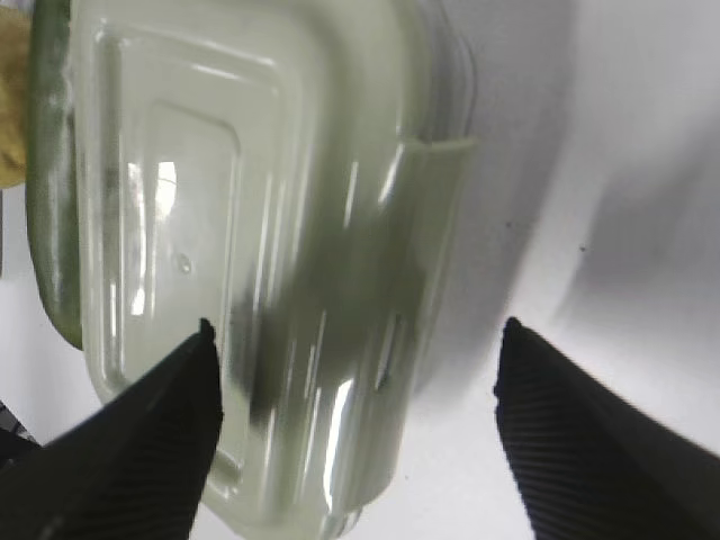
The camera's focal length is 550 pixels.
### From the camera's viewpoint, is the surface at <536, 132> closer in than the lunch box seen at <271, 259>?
Nope

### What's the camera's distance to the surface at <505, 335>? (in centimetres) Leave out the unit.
11.6

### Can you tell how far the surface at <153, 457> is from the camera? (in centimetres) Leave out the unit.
8.5

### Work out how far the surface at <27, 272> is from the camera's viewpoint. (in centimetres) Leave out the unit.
33.3

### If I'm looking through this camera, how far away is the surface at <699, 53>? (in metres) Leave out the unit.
0.116

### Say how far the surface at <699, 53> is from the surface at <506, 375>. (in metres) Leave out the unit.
0.078

